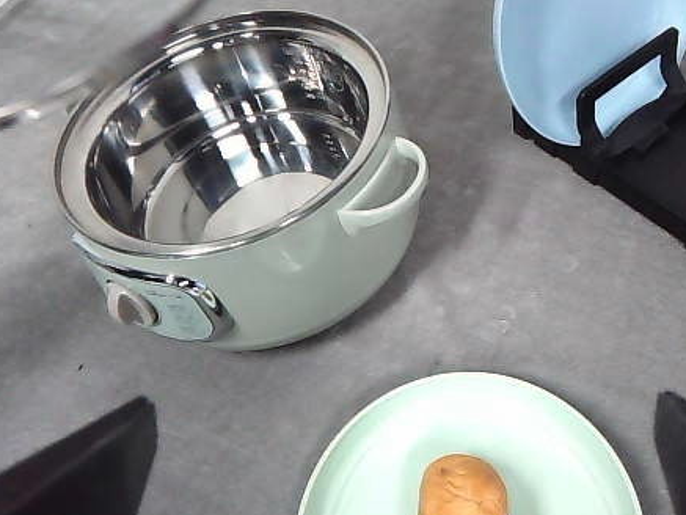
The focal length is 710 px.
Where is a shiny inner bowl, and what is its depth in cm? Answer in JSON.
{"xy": [251, 120], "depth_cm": 58.2}
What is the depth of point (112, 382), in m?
0.534
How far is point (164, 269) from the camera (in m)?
0.431
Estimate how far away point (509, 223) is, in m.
0.563
